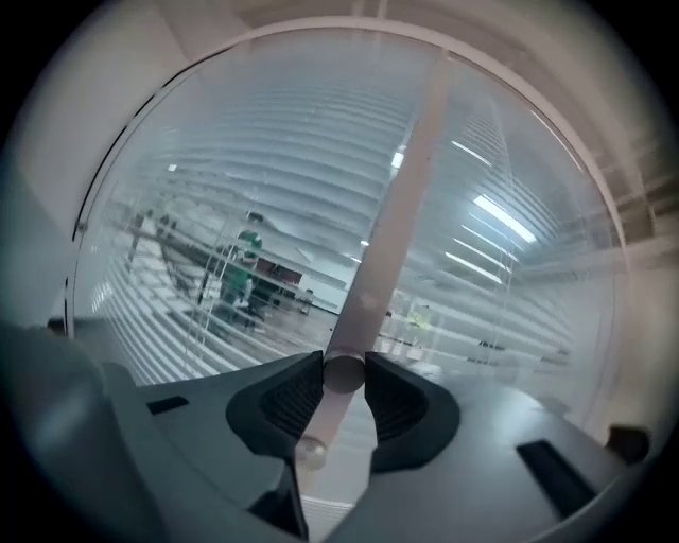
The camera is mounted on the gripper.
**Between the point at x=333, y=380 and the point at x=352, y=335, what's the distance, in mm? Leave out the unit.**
34

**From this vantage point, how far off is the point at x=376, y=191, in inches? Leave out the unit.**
6.1

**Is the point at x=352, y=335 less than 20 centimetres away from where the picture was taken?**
Yep.

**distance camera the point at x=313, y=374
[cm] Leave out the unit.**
9.1

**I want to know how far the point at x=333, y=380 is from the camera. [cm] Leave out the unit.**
9.7

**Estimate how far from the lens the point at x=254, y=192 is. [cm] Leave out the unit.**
16.2

